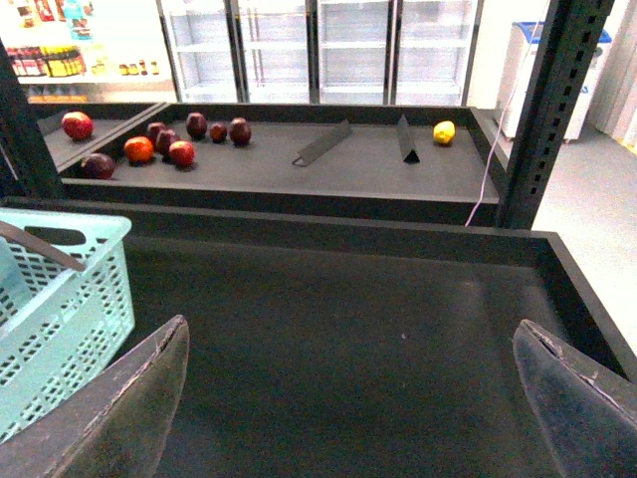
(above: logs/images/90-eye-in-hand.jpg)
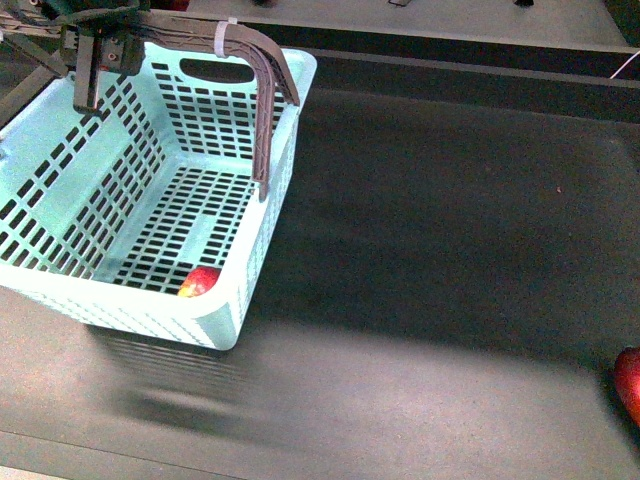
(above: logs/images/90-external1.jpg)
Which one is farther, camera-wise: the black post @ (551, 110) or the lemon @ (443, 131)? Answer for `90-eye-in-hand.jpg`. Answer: the lemon
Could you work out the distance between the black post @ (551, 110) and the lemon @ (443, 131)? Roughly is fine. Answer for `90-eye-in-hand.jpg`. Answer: 696 mm
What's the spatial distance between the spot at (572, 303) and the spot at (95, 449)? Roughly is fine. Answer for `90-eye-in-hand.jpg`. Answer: 720 mm
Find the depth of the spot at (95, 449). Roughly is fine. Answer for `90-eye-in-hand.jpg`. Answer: 63 mm
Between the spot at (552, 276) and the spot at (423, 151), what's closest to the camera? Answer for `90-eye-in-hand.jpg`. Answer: the spot at (552, 276)
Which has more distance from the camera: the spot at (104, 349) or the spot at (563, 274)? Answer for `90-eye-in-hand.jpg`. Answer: the spot at (563, 274)
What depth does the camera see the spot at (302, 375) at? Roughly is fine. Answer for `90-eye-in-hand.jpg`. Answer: 579 mm
